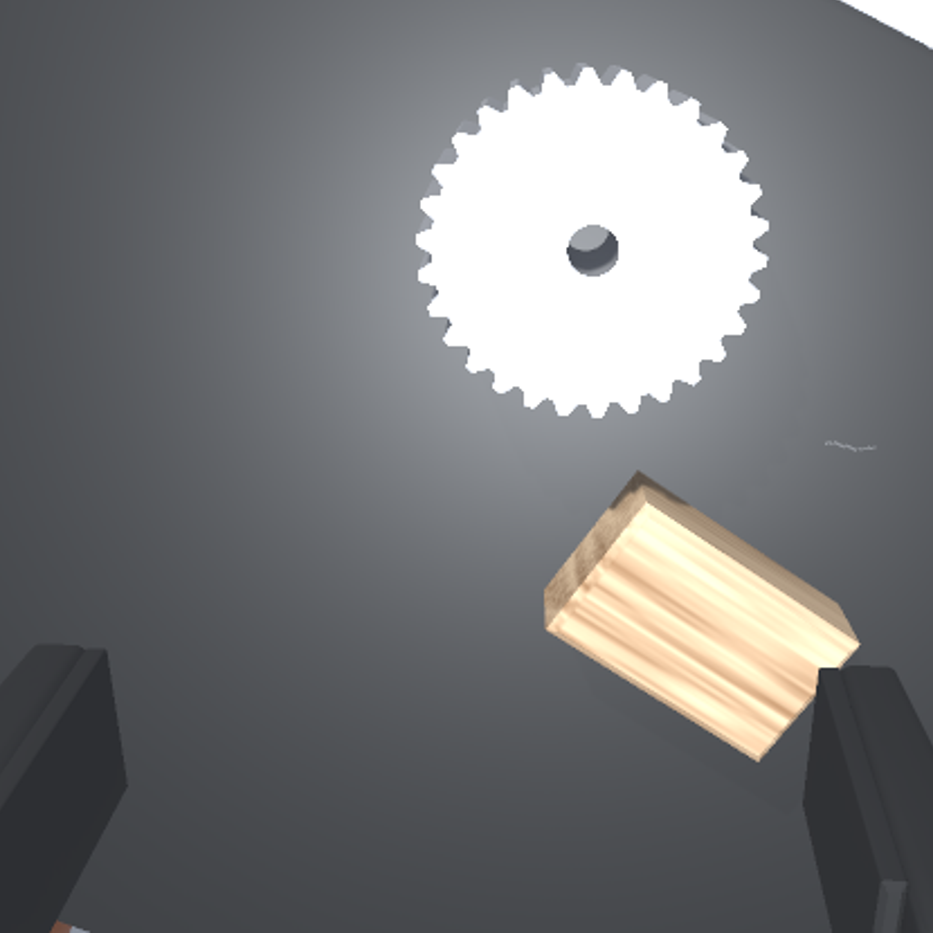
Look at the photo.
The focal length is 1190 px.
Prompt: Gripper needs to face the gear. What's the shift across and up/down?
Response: Right: 0.5 inches / up: 0.7 inches

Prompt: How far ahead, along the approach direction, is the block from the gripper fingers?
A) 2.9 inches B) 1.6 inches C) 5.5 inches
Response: A)

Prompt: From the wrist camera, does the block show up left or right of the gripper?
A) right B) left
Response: A)

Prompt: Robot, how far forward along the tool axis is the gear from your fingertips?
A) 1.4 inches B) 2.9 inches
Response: B)

